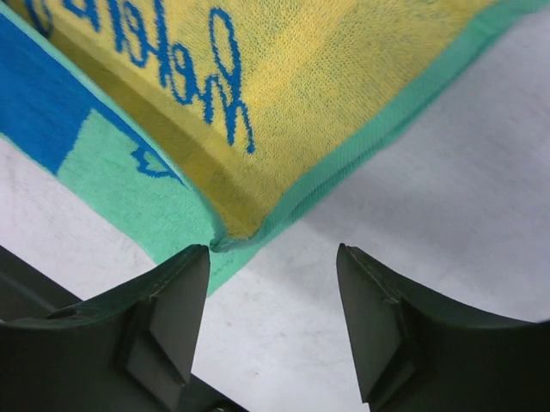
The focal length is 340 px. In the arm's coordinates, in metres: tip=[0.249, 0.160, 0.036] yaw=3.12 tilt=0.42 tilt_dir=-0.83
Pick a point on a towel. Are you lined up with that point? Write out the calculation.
Towel: at (266, 99)
Spot straight below the gripper: (287, 205)
Error right in the picture ~ -0.012 m
Error up in the picture ~ 0.055 m
Picture right, in the arm's axes = (cos(yaw), sin(yaw)) = (cos(3.12), sin(3.12)) = (-1.000, 0.022)
Picture up, in the arm's axes = (-sin(yaw), cos(yaw)) = (-0.022, -1.000)
Move = error right * picture right + error up * picture up = -0.012 * (-1.000, 0.022) + 0.055 * (-0.022, -1.000) = (0.011, -0.055) m
New position = tip + move = (0.249, 0.160) + (0.011, -0.055) = (0.260, 0.105) m
Length of the move = sqrt(0.011**2 + (-0.055)**2) = 0.056 m
Lined up (within 0.02 m)? 0.056 >= 0.02, so no
